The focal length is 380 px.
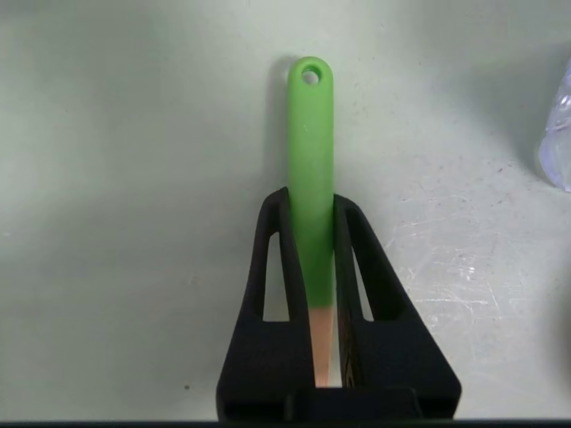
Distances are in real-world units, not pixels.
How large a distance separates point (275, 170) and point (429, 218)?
5.7 cm

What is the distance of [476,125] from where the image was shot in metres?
0.134

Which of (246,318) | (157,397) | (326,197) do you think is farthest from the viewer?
(157,397)

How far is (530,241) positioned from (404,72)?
75 millimetres

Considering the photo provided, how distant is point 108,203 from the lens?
13.6cm

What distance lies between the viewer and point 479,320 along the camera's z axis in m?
0.139

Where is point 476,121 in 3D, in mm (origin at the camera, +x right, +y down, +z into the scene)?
(66, -32, 134)

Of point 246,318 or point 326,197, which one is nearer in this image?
point 246,318

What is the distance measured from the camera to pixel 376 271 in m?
0.101

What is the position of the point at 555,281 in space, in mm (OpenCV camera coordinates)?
(97, 24, 138)

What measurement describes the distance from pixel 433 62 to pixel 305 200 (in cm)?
6.7

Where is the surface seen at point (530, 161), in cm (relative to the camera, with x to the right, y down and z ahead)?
(8.6, -1.8, 13.5)

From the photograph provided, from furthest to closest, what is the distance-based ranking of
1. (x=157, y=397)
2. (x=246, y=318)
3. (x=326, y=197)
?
1. (x=157, y=397)
2. (x=326, y=197)
3. (x=246, y=318)

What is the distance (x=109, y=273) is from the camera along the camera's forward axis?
0.451 feet

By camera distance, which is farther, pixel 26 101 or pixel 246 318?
pixel 26 101

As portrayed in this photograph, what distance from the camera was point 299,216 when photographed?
12.1 centimetres

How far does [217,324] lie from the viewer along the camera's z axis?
0.139 meters

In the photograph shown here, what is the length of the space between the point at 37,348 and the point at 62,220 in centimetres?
4.9

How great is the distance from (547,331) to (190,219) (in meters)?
0.136

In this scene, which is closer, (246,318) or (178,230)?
(246,318)

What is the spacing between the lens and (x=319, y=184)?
0.120 metres

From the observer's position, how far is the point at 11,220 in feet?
0.446

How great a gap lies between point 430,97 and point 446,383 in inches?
3.88
